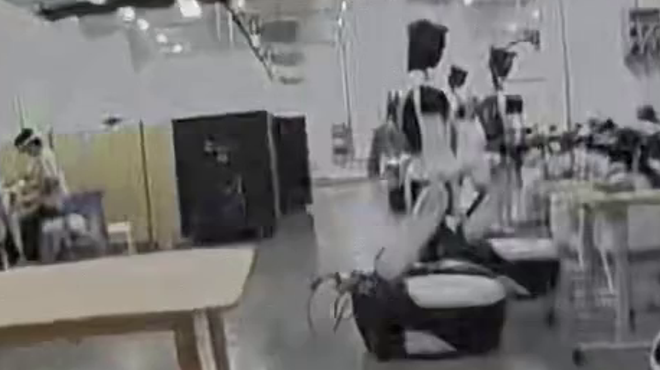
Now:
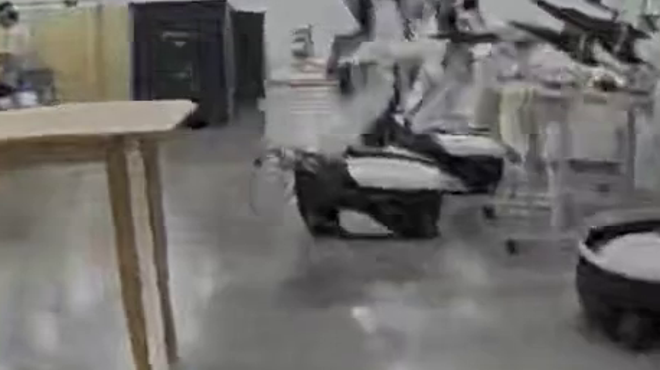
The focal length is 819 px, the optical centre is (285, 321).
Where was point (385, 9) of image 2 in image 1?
[432, 124]
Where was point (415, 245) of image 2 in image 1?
[479, 361]
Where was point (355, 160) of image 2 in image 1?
[414, 279]
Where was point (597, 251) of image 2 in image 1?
out of view
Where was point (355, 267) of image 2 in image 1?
out of view
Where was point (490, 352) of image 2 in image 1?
out of view
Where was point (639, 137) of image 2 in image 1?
out of view
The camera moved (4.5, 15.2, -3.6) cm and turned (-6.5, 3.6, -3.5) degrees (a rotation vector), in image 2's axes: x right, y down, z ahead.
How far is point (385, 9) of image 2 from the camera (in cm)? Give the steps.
Match in image 1: (432, 124)
Lens distortion: too large to triangulate
Depth ≈ 339.5 cm
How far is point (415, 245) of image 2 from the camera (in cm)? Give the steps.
Match in image 1: (479, 361)
Lens distortion: small
Without the rotation = (479, 361) rotated by (6.5, -3.6, 3.5) degrees = (425, 278)
Parallax in y = 278 - 245 = 33 px
Pixels from centre = 278 - 321 = -43 px
Depth = (focal length · move down - pixels from centre · move ahead) / parallax = (819 · 15.2 - (-43) · (-3.6)) / 33 = (12448.8 - 154.8) / 33 = 12294 / 33 = 372.5 cm
